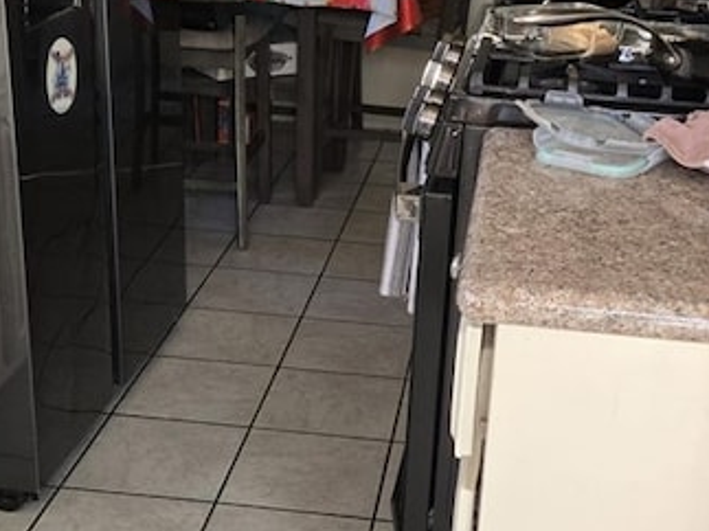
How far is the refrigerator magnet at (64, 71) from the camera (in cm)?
230.9
